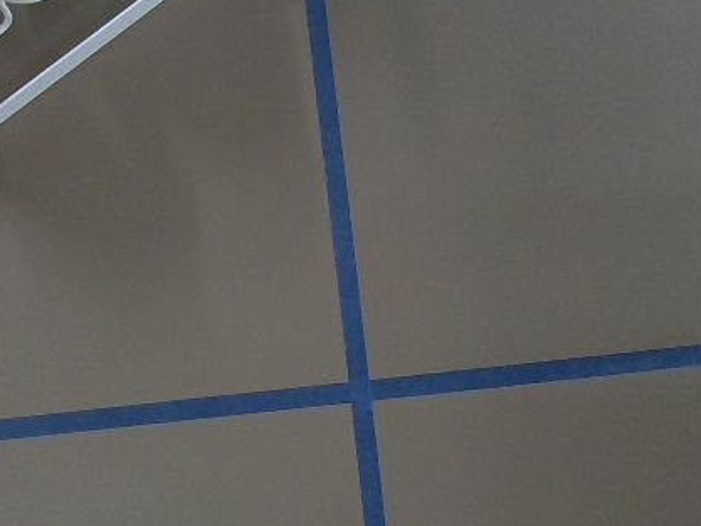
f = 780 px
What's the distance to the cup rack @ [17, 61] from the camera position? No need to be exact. 37 centimetres.
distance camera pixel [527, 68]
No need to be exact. 38 centimetres.
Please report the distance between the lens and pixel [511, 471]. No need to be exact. 37 centimetres.
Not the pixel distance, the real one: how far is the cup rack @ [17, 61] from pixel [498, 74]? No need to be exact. 23 centimetres.
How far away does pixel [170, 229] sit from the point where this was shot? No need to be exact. 37 centimetres.
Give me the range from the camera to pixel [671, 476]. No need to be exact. 37 centimetres.
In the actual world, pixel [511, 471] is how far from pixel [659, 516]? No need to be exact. 7 centimetres.
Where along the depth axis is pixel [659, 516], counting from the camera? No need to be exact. 37 centimetres.
